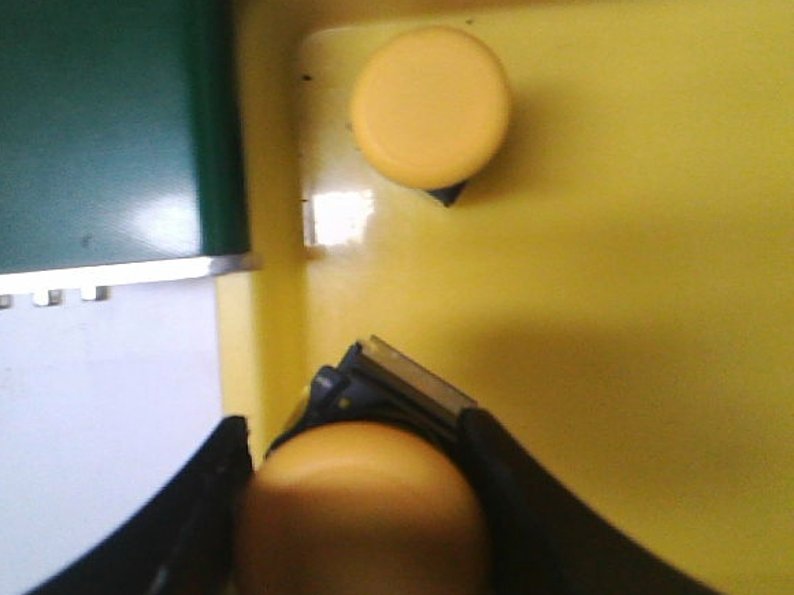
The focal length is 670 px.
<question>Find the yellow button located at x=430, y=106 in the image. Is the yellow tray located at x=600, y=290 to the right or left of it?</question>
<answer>right</answer>
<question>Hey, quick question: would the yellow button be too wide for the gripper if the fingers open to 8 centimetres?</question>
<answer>No.</answer>
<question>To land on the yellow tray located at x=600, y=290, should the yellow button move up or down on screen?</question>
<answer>down</answer>
